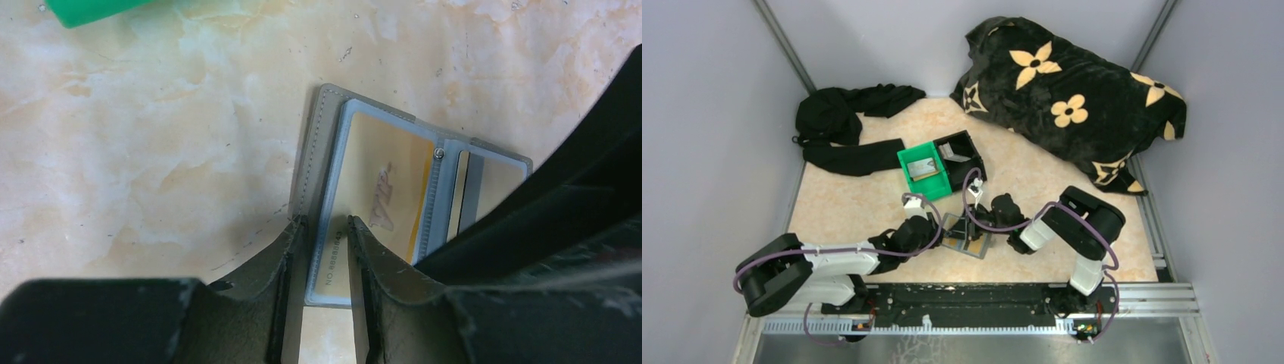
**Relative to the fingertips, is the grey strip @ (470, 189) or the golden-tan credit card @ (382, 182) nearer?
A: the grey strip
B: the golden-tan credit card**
B: the golden-tan credit card

